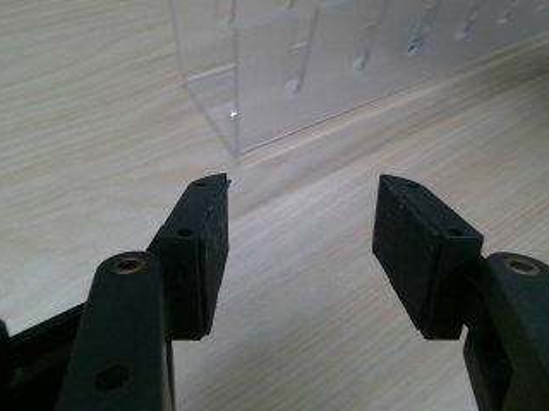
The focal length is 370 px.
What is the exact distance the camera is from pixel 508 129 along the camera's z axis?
8.38 inches

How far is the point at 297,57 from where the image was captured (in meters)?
0.154

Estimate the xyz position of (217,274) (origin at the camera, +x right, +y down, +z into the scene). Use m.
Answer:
(-0.014, 0.017, 0.090)

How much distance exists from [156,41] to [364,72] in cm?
13.2

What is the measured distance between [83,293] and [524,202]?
203mm

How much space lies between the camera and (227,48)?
8.23 inches

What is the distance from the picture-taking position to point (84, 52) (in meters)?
0.219

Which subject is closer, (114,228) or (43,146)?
(114,228)

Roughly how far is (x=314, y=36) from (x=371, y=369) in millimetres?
128

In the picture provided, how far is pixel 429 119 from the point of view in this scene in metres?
0.211

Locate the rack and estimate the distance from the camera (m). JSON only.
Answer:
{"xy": [361, 59], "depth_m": 0.176}

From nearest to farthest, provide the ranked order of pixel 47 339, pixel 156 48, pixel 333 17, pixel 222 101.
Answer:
pixel 47 339, pixel 333 17, pixel 222 101, pixel 156 48

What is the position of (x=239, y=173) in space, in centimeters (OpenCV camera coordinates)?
(-1.7, -1.5, 17.7)

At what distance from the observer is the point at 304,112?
18.4 centimetres

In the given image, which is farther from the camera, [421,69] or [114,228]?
[421,69]

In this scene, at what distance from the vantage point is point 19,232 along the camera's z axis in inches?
5.95

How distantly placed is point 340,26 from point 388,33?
0.112ft

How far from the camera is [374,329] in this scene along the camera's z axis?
14.0 cm
